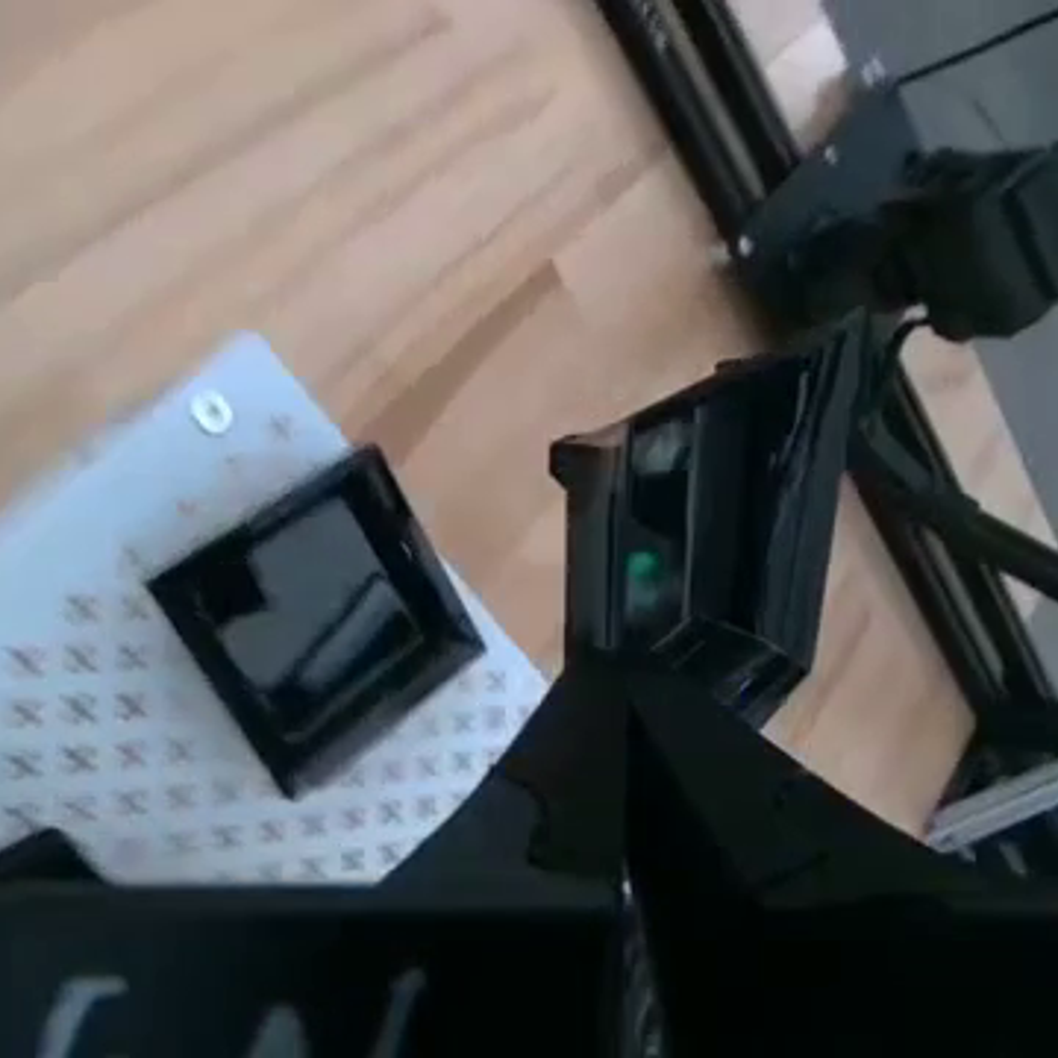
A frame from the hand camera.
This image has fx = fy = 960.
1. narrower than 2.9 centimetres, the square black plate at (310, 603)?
no
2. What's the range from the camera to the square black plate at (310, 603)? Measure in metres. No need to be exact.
Around 0.23 metres.
